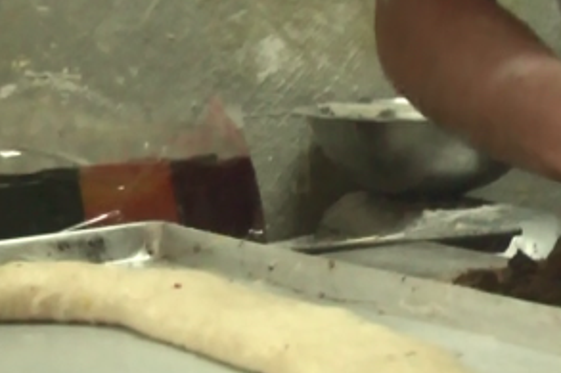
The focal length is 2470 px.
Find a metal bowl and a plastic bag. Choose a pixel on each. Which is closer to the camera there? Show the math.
Metal bowl: pixel (399, 150), depth ≈ 217.6 cm
Plastic bag: pixel (94, 169), depth ≈ 183.8 cm
Compare the depths: 183.8 < 217.6
Closer to the camera: plastic bag
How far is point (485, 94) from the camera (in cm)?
157.4
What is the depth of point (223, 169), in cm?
188.6
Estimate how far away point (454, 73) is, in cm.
160.4
